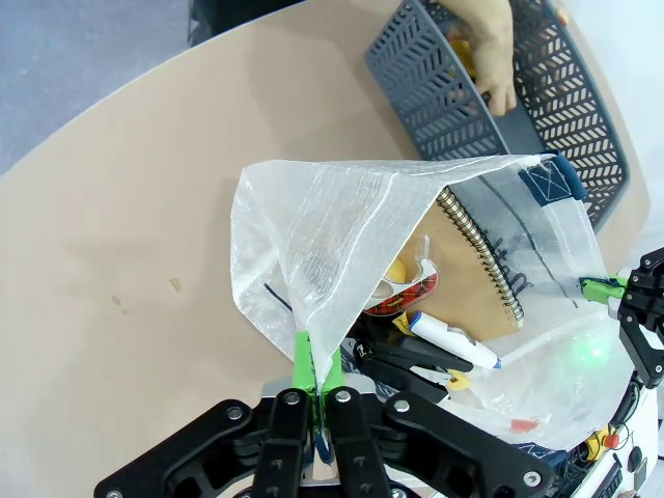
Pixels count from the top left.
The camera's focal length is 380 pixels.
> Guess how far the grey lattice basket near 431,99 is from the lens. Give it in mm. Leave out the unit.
328
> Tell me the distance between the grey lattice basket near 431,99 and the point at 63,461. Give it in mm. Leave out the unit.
525
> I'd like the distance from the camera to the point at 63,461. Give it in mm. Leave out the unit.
278
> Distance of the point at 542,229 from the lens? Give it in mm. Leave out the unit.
241
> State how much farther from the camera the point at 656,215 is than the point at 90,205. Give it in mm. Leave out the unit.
339
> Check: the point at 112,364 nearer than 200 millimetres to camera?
Nope.
